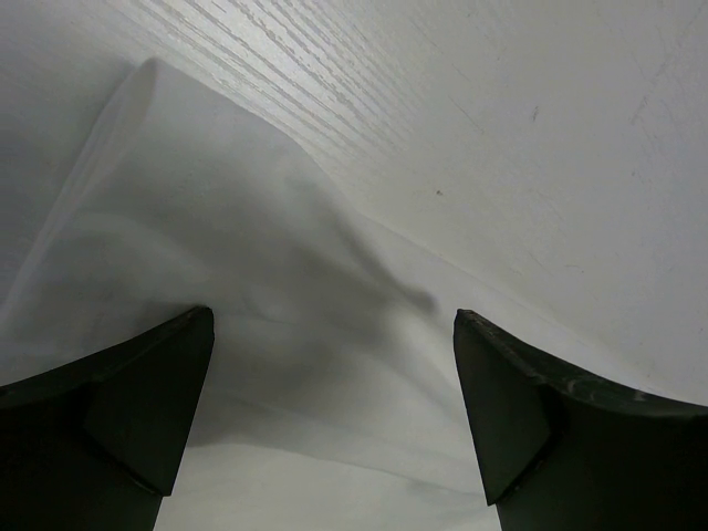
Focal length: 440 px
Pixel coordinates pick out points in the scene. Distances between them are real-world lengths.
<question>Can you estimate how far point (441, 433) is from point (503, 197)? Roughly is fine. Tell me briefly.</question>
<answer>Looks like 13 cm.</answer>
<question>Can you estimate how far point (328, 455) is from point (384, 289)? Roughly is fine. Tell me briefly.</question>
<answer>Looks like 9 cm.</answer>
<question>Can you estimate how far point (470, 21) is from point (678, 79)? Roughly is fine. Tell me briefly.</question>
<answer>Looks like 12 cm.</answer>
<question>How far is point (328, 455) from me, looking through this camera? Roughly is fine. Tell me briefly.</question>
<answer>20 cm, roughly.</answer>
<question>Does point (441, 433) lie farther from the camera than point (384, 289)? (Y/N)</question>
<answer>Y</answer>
